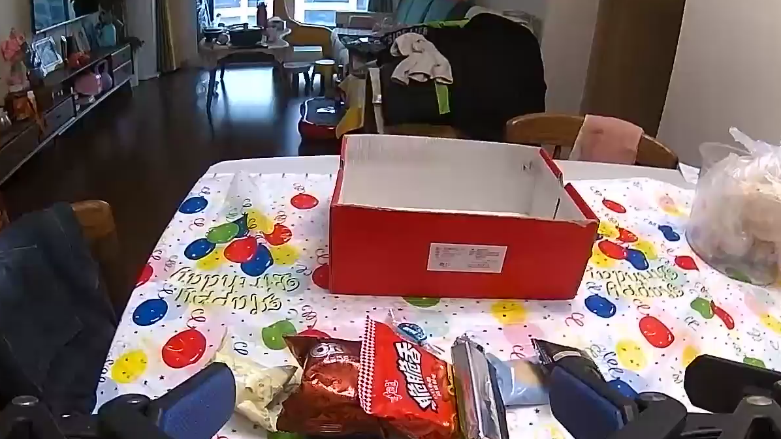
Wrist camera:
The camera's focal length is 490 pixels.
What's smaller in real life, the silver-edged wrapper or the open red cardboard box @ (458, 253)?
The silver-edged wrapper
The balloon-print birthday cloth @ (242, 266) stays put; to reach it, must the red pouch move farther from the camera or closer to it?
Farther
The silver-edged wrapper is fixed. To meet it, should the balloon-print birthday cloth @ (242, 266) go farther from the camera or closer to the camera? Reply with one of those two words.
Closer
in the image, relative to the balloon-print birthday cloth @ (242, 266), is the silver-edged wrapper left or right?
Right
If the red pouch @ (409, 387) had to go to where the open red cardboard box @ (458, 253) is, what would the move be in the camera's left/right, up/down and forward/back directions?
Right by 2.1 in, up by 3.9 in, forward by 5.7 in
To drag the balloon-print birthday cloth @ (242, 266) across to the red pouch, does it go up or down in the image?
Down
